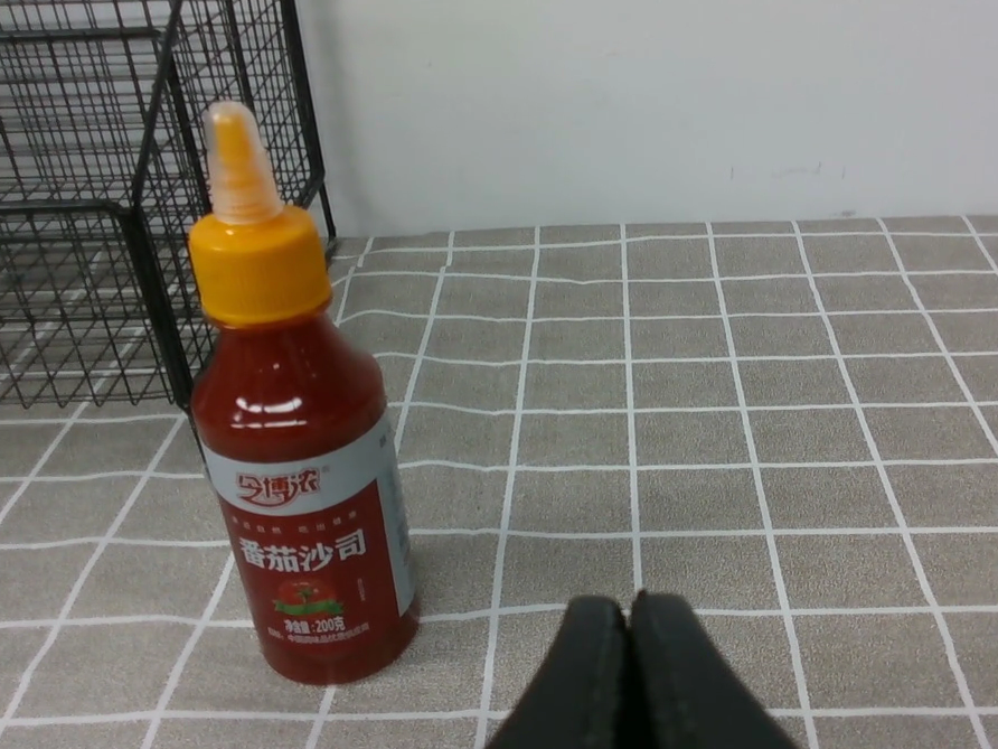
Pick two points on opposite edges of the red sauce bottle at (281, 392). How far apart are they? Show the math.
Physical size ≈ 5.1 cm
Edge pixels: (192, 415), (378, 368)
Size in the image = √((378 - 192)² + (415 - 368)²) = 192 px
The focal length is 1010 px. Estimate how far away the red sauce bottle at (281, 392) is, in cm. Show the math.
Depth = focal length × physical size / size in the image = 1010 × 5.1 / 192 = 26.8 cm
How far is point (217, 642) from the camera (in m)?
0.339
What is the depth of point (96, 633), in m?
0.342
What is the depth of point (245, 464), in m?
0.275
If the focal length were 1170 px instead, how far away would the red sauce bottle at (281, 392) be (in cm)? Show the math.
Depth = focal length × physical size / size in the image = 1170 × 5.1 / 192 = 31.1 cm
